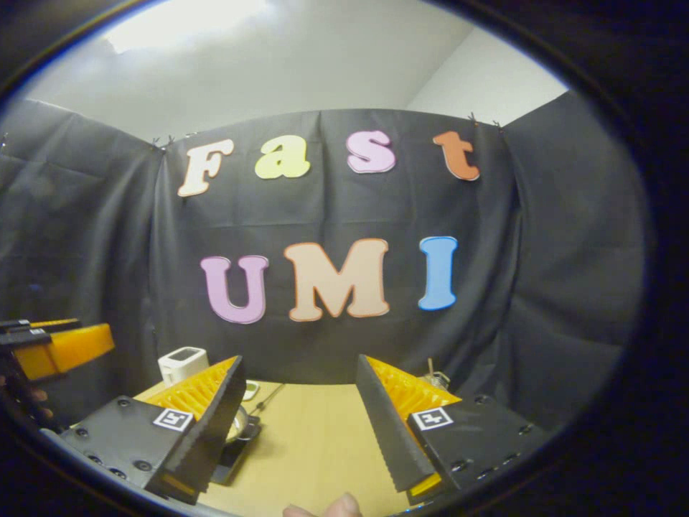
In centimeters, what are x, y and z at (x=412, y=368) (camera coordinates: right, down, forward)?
(30.2, 50.4, 83.3)

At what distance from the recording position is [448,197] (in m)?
0.843

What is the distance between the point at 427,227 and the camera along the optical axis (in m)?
0.836

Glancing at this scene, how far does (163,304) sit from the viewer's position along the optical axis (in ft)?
2.508

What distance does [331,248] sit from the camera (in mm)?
818

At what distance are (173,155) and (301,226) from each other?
0.834 m

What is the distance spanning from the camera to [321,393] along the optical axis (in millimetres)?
736

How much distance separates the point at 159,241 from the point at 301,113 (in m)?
0.943

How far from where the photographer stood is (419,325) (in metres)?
0.831

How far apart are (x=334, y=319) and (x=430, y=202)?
0.623 meters

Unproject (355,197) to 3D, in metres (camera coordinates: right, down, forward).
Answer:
(0.047, -0.255, 0.833)

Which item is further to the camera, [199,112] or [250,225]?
[199,112]

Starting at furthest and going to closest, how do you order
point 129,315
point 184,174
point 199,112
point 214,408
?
point 199,112 → point 184,174 → point 129,315 → point 214,408

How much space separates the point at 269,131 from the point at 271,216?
480mm

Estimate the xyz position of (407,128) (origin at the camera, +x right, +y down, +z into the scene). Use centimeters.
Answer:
(31.3, -65.8, 86.3)

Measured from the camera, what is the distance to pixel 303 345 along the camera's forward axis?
802 mm

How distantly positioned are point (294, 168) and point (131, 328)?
1.044 metres

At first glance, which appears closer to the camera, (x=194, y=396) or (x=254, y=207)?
(x=194, y=396)

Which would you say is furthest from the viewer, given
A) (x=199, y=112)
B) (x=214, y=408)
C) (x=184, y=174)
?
(x=199, y=112)

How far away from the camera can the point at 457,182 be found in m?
0.847

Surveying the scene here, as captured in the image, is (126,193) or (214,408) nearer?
(214,408)

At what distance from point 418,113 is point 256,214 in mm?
949

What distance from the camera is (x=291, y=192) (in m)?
0.822
